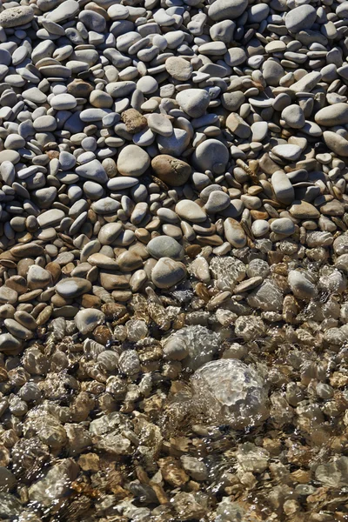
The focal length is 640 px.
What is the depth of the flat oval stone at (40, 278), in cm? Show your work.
Edges: (26, 277), (51, 277)
Actual size ≈ 13.1 cm
Size in pixels = 51 - 26 = 25 px
Distance = focal length × actual size / size in pixels = 640 × 13.1 / 25 = 335.4 cm
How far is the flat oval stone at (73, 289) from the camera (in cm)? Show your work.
Edges: (56, 292), (90, 282)
Actual size ≈ 18.2 cm
Size in pixels = √((90 - 56)² + (292 - 282)²) = 35 px
Distance = focal length × actual size / size in pixels = 640 × 18.2 / 35 = 332.8 cm
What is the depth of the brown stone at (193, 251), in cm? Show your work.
Edges: (185, 251), (201, 251)
Actual size ≈ 8.8 cm
Size in pixels = 201 - 185 = 16 px
Distance = focal length × actual size / size in pixels = 640 × 8.8 / 16 = 352.0 cm
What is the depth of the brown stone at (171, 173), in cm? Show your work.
Edges: (152, 170), (191, 170)
Actual size ≈ 22.3 cm
Size in pixels = 191 - 152 = 39 px
Distance = focal length × actual size / size in pixels = 640 × 22.3 / 39 = 365.9 cm
